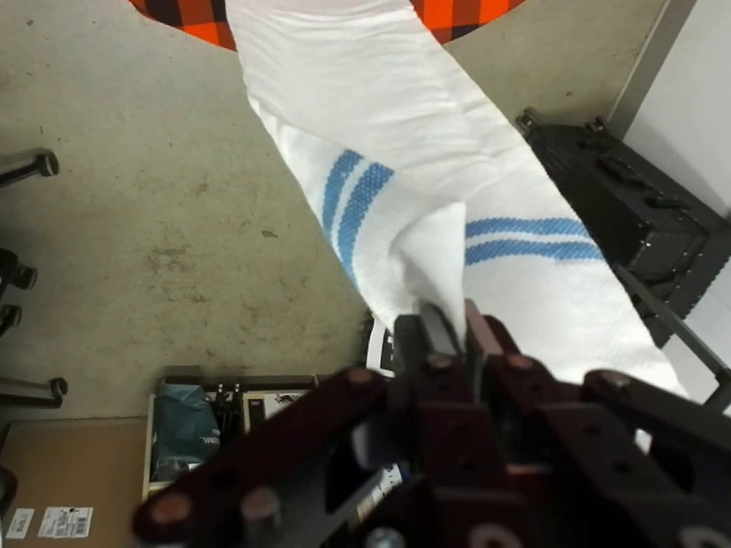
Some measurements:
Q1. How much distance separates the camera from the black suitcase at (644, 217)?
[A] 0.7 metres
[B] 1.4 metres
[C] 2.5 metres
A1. B

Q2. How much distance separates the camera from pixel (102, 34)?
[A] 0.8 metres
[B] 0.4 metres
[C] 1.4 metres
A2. C

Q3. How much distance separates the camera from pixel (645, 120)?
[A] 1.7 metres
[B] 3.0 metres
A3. A

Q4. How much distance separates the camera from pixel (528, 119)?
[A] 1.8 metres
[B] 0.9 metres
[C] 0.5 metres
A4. A

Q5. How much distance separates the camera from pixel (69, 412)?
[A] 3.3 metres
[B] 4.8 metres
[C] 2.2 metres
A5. C

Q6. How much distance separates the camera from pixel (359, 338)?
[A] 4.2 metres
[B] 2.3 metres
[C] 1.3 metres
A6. B

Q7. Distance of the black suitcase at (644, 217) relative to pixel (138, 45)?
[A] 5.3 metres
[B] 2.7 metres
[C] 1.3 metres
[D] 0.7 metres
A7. C

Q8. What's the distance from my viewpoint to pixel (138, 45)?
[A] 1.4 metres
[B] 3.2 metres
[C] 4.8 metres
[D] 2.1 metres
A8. A

